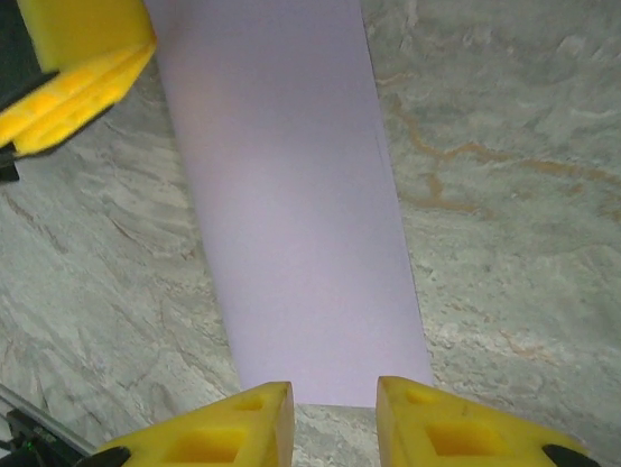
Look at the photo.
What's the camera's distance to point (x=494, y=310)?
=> around 0.123 meters
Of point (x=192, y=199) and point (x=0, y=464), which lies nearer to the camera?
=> point (x=192, y=199)
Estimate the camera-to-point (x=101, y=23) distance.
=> around 0.133 meters
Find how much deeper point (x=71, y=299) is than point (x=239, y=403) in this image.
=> around 0.244 meters
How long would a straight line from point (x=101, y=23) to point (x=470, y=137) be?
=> around 0.113 meters
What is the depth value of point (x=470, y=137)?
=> around 0.117 meters
